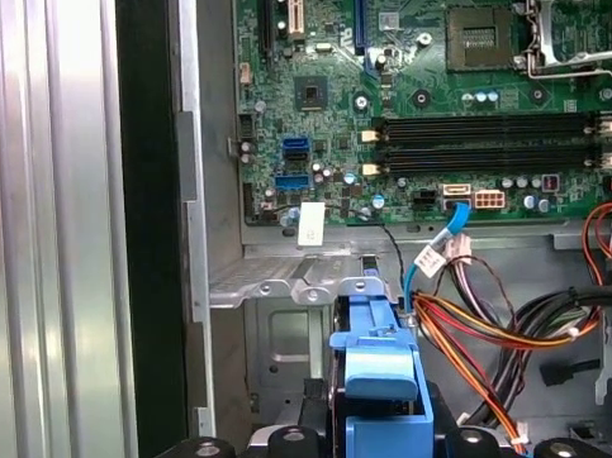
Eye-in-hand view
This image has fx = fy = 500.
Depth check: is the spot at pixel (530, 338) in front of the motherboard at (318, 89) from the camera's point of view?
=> yes
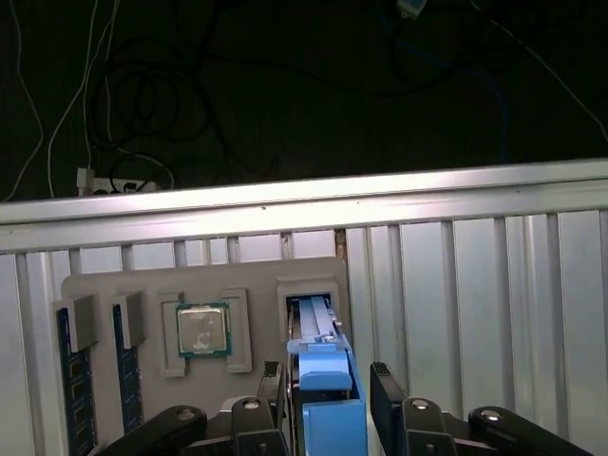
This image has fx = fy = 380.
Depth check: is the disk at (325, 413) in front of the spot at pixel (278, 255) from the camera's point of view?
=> yes
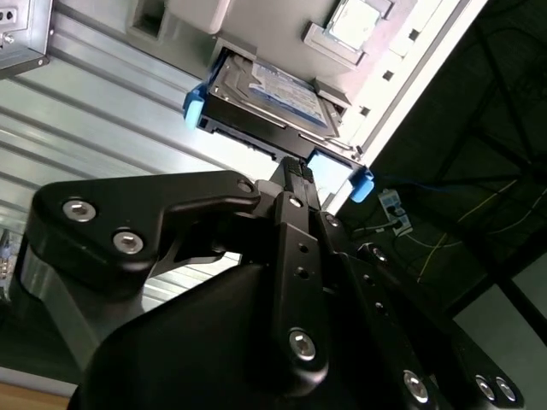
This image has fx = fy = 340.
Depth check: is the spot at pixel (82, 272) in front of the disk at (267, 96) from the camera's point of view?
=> yes
